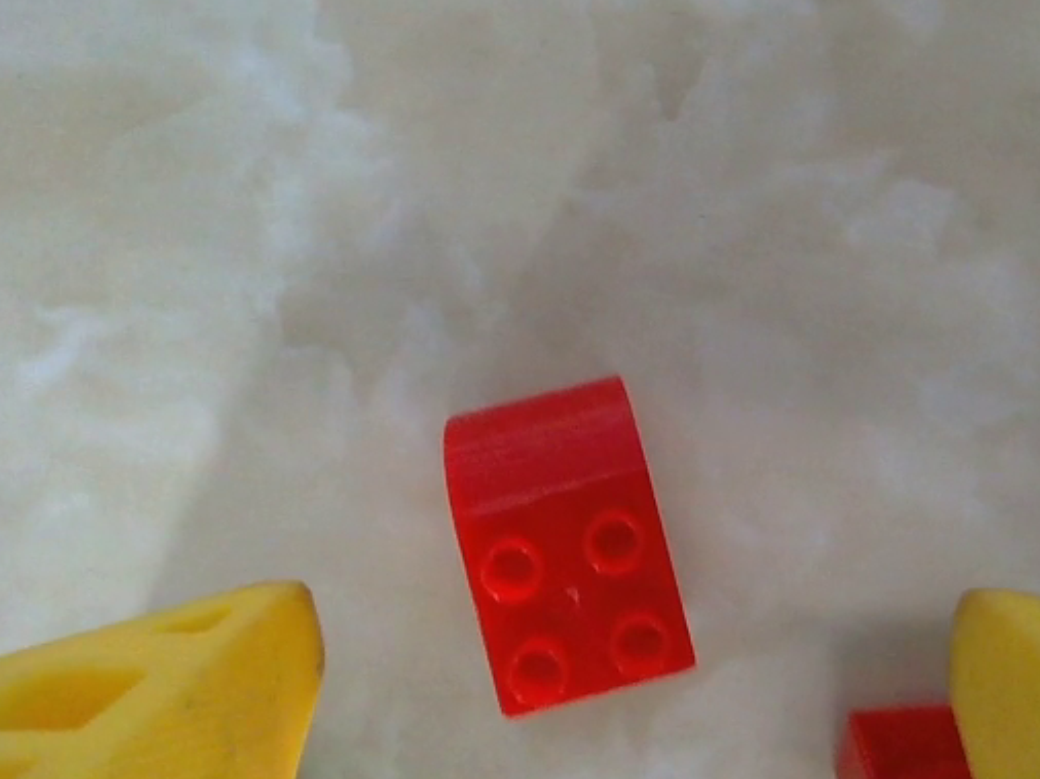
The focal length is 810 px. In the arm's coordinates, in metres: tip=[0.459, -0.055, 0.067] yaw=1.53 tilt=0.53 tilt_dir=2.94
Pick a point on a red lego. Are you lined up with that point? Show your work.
Red lego: pixel (566, 541)
Going straight down, the gripper lands at: (616, 568)
Gap right in the picture ≈ -0.008 m
Gap up in the picture ≈ 0.004 m
Picture right, in the arm's axes = (cos(yaw), sin(yaw)) = (cos(1.53), sin(1.53)) = (0.041, 0.999)
Picture up, in the arm's axes = (-sin(yaw), cos(yaw)) = (-0.999, 0.041)
Move = gap right × picture right + gap up × picture up = -0.008 × (0.041, 0.999) + 0.004 × (-0.999, 0.041) = (-0.004, -0.008) m
Goal = tip + move = (0.459, -0.055) + (-0.004, -0.008) = (0.455, -0.063) m
Distance to move = √((-0.004)² + (-0.008)²) = 0.009 m
Lined up (within 0.02 m)? 0.009 < 0.02, so yes
